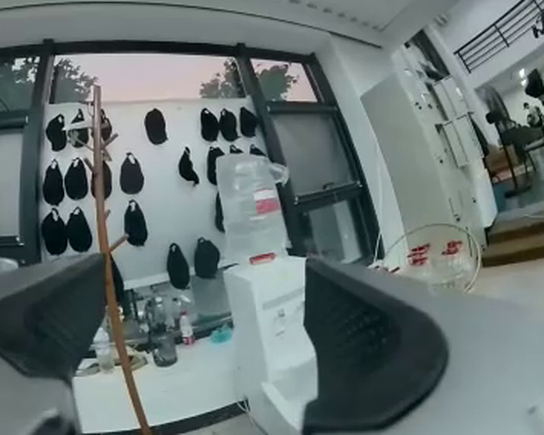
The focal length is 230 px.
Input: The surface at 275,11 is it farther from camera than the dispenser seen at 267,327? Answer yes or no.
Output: Yes.
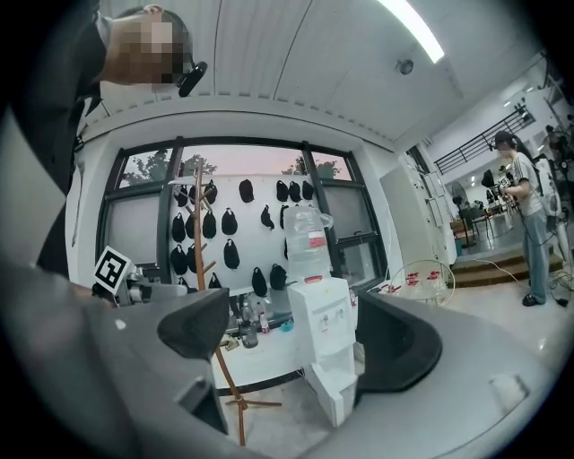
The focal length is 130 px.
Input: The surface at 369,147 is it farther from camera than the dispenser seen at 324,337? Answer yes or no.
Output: Yes.
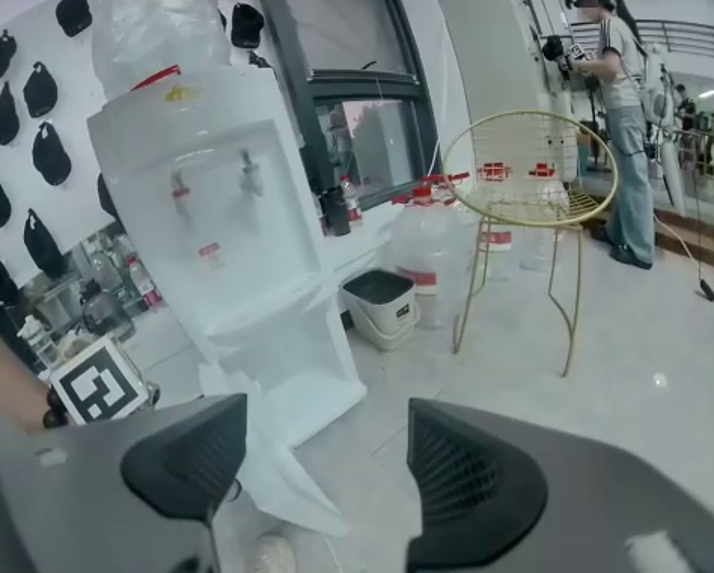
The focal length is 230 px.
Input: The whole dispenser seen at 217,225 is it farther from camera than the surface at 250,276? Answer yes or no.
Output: No.
